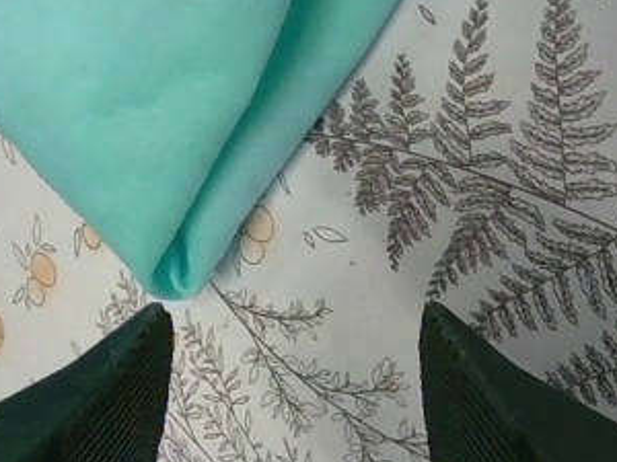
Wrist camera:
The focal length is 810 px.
| depth reading for the surface at column 262, row 163 (cm) | 19 |
| the surface at column 556, row 343/the surface at column 138, row 267 closer to camera | surface at column 556, row 343 |
| shallower of the surface at column 611, row 165 and the surface at column 177, row 413 | surface at column 611, row 165 |
| estimated depth of the surface at column 607, row 226 (cm) | 16 |
| sensor-to-surface at column 27, row 239 distance (cm) | 27 |
